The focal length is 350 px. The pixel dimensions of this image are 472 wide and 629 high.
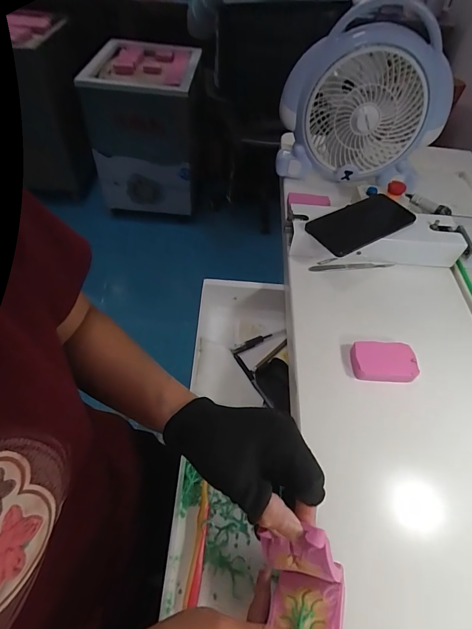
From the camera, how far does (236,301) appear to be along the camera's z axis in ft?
1.870

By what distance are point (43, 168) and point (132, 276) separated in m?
0.635

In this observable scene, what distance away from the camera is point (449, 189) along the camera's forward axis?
0.719 metres

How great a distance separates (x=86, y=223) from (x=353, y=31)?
1.555 meters

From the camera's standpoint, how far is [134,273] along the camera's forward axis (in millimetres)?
1878

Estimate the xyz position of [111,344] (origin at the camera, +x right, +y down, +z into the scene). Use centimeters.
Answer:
(-11.9, 2.9, 33.3)

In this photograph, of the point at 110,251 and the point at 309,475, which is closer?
the point at 309,475

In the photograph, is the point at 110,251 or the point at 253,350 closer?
the point at 253,350

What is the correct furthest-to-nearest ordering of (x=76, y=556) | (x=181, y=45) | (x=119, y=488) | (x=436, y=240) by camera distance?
1. (x=181, y=45)
2. (x=436, y=240)
3. (x=119, y=488)
4. (x=76, y=556)

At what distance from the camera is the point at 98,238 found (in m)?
1.809

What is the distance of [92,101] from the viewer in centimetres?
130.4

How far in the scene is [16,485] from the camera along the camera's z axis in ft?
0.700

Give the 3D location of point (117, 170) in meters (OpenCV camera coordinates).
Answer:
(-0.513, -0.622, 1.500)

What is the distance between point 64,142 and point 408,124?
4.723 ft

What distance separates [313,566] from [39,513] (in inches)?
7.25

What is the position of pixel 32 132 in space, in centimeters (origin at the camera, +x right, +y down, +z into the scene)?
(-88.4, -79.1, 151.1)

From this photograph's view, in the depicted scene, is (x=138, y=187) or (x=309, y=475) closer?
(x=309, y=475)

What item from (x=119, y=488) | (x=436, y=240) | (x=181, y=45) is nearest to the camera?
(x=119, y=488)

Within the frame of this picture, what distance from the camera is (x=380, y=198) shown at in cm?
56.1

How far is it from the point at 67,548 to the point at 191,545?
0.445ft

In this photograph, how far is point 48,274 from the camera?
0.967 meters

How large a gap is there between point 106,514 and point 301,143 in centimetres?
64.0

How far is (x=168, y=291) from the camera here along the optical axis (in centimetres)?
191.1
